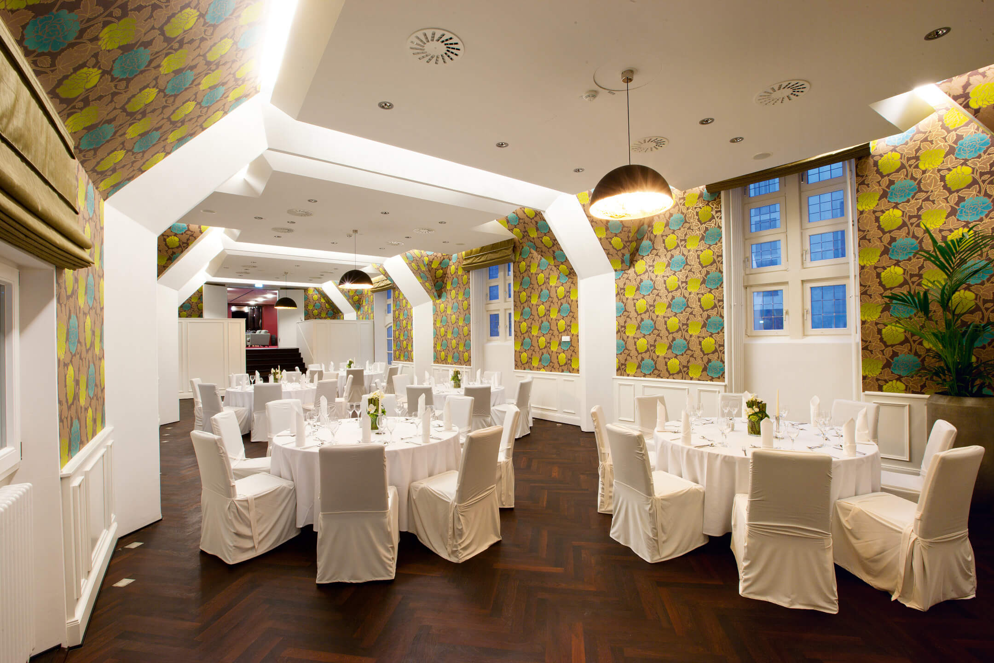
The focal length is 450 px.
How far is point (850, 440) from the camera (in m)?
3.13
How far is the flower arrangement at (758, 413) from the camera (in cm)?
364.8
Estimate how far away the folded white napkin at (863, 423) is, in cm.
346.5
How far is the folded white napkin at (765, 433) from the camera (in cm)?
327.3
